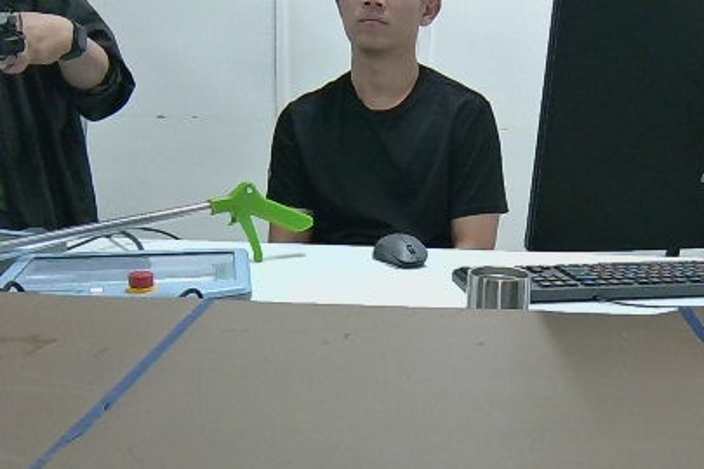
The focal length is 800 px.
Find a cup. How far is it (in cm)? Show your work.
Pixel: (501, 289)
Opposite edges: (466, 287), (529, 287)
Apparent size = 529 - 466 = 63 px
Real size ≈ 5.5 cm
Depth = focal length × real size / apparent size = 800 × 5.5 / 63 = 69.8 cm
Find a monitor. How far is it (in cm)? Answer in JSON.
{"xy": [697, 28], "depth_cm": 71.4}
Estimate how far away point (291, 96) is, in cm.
247.4
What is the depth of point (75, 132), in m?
1.722
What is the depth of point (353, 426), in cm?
45.2
